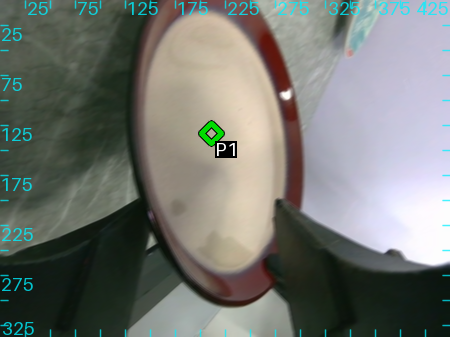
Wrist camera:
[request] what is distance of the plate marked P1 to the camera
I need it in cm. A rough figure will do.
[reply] approx. 19 centimeters
